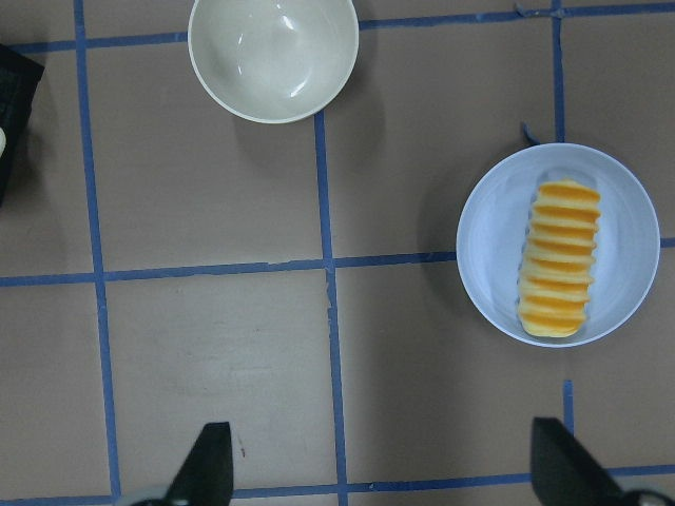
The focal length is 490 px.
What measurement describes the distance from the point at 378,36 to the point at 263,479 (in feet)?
1.56

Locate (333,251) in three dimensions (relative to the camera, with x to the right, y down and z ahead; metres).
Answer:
(-0.009, -0.001, 0.503)

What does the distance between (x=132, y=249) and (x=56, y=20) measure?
0.24 meters

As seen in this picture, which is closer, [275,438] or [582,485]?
[582,485]

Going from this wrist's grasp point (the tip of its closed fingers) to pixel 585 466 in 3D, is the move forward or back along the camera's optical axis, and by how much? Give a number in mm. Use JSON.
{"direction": "back", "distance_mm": 44}

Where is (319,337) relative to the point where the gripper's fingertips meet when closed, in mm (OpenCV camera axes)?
(-36, 31, 347)

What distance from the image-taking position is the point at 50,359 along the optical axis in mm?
512

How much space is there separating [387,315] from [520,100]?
0.844ft

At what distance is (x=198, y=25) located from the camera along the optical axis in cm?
43.5

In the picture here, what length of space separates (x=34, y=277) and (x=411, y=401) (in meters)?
0.41

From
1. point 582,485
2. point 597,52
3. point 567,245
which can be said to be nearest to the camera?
point 582,485

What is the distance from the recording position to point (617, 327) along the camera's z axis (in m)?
0.51

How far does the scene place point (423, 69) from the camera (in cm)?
49.3

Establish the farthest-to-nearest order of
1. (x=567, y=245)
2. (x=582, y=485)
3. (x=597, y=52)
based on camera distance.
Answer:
(x=597, y=52), (x=567, y=245), (x=582, y=485)

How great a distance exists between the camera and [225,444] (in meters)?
0.14

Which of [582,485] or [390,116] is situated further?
[390,116]

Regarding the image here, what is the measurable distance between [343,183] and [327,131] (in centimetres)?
5.6

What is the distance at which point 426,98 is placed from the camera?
1.622 feet

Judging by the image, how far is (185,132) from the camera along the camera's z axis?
1.637 ft

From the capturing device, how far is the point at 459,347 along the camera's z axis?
50.7cm

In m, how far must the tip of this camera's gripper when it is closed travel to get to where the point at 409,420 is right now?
0.38

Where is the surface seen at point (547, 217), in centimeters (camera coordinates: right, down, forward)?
(19.5, -3.3, 46.2)

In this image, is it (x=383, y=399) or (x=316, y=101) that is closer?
(x=316, y=101)

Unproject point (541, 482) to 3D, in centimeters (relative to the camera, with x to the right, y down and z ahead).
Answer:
(5.7, 6.5, 13.8)

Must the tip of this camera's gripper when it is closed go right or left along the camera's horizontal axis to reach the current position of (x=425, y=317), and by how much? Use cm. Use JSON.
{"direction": "right", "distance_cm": 7.5}

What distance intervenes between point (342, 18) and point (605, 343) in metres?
0.42

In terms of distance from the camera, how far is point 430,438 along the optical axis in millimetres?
512
